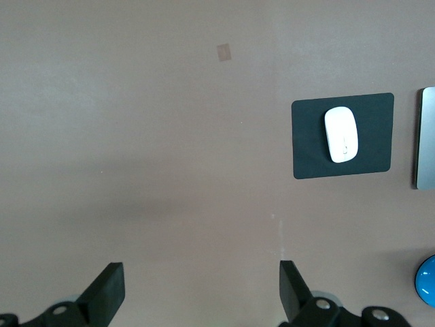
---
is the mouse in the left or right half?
right
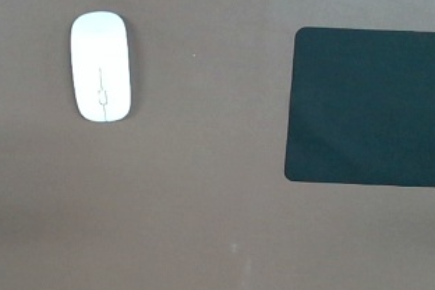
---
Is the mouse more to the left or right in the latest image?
left
